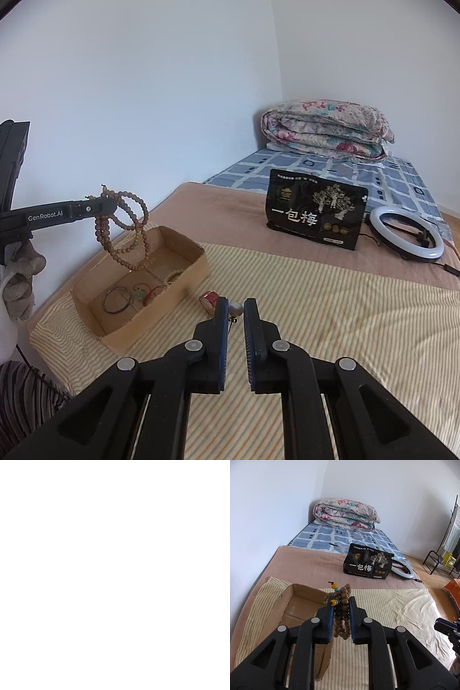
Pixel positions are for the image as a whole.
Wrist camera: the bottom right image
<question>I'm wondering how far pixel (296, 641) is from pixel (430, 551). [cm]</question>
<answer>233.5 centimetres.</answer>
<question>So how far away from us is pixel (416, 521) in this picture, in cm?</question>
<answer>145.9 centimetres.</answer>
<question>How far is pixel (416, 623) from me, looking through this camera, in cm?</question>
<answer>38.0 centimetres.</answer>
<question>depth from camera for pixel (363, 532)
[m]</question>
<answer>1.180 metres.</answer>
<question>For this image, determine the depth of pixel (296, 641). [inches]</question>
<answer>2.5 inches.</answer>
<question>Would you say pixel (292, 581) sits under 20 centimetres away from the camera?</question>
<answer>No.</answer>
